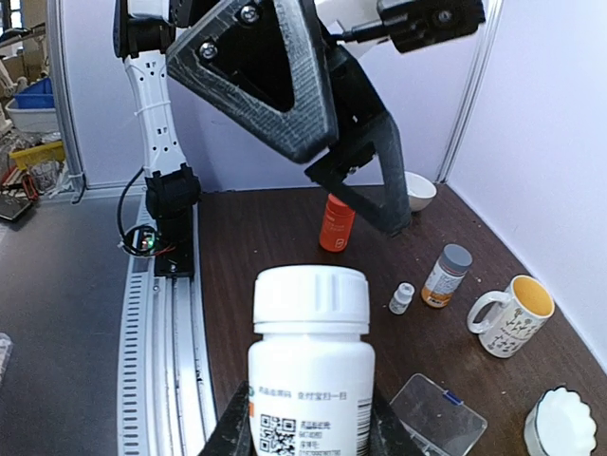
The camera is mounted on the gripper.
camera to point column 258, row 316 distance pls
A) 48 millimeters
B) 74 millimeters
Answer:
B
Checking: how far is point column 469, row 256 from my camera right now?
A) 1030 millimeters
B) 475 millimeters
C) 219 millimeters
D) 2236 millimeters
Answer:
B
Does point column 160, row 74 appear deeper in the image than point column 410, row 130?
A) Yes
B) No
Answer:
B
